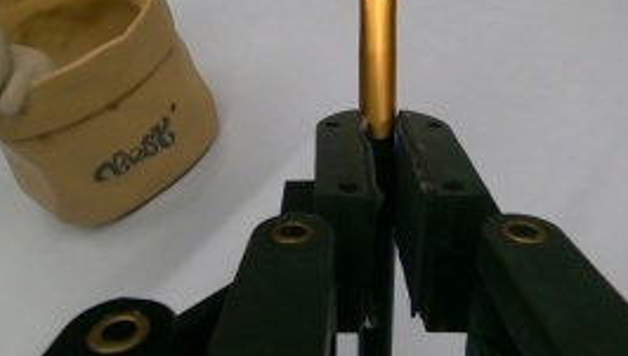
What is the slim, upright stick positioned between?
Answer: It is between the two black jaws of the gripper.
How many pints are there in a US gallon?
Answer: Eight pints
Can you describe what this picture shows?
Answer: A black gripper is around a slim gold and dark stick, with a tan sack-shaped container to the left on a pale surface.
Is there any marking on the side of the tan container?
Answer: Yes, there is dark, cursive-style lettering on its side.
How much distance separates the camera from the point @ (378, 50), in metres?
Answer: approximately 0.101 m
